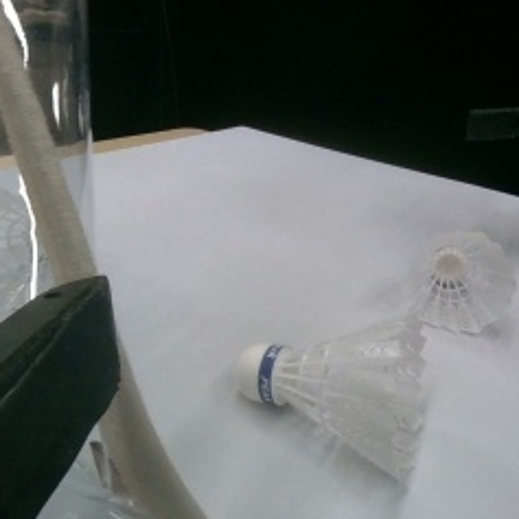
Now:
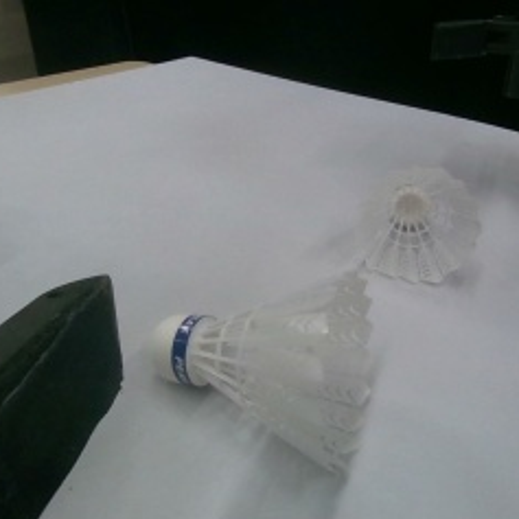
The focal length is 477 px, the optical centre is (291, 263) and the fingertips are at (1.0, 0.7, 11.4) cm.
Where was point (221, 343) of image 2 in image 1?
[303, 368]
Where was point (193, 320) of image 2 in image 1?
[277, 348]
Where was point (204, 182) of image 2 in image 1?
[264, 237]
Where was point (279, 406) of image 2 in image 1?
[353, 419]
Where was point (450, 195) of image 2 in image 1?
[487, 257]
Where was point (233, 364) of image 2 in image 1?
[312, 386]
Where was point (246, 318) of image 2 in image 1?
[324, 347]
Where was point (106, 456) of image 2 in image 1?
[202, 458]
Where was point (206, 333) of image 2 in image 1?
[289, 359]
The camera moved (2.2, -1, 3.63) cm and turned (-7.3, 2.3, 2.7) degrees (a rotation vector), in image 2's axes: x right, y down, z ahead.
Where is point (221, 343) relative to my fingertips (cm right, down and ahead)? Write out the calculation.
Same point in image 1: (303, 368)
Lens distortion: small
Without the rotation = (303, 368) rotated by (7.3, -2.3, -2.7) degrees = (287, 305)
Shift in x = 287 - 221 = 66 px
Pixels from centre = 287 - 291 = -4 px
Depth = (focal length * move right - pixels from centre * move ahead) / shift = (477 * 2.2 - (-4) * 3.63) / 66 = (1049.4 - (-14.52)) / 66 = 1063.92 / 66 = 16.1 cm
Right of the camera = (x - centre x) * depth / focal length = (221 - 291) * 16.1 / 477 = -2.4 cm
Down from the camera = (y - centre y) * depth / focal length = (343 - 263) * 16.1 / 477 = 2.7 cm
From the fingertips = (right, down, depth) - fingertips = (-2.4, 2.7, 16.1) - (1.0, 0.7, 11.4) = (-3.4, 2.0, 4.7) cm
Between the fingers? no
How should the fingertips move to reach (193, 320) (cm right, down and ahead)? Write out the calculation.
Same point in image 1: (277, 348)
Lens distortion: small
Without the rotation = (277, 348) rotated by (7.3, -2.3, -2.7) degrees = (261, 287)
Shift in x = 261 - 193 = 68 px
Pixels from centre = 261 - 291 = -30 px
Depth = (focal length * move right - pixels from centre * move ahead) / shift = (477 * 2.2 - (-30) * 3.63) / 68 = (1049.4 - (-108.9)) / 68 = 1158.3 / 68 = 17.0 cm
Right of the camera = (x - centre x) * depth / focal length = (193 - 291) * 17.0 / 477 = -3.5 cm
Down from the camera = (y - centre y) * depth / focal length = (320 - 263) * 17.0 / 477 = 2.0 cm
From the fingertips = (right, down, depth) - fingertips = (-3.5, 2.0, 17.0) - (1.0, 0.7, 11.4) = (-4.5, 1.3, 5.6) cm
Between the fingers? no
